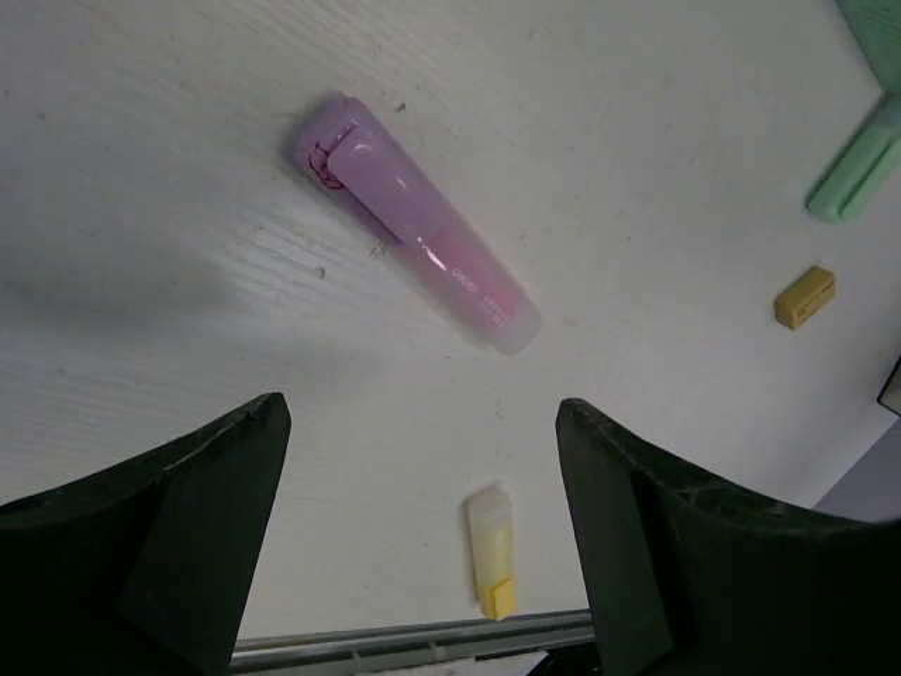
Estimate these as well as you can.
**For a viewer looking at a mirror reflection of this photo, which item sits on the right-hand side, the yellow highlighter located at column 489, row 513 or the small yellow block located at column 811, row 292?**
The yellow highlighter.

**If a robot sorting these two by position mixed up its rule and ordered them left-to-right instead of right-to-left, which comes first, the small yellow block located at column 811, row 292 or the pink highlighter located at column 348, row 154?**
The pink highlighter.

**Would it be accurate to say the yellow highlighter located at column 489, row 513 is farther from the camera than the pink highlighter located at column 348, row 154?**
Yes.

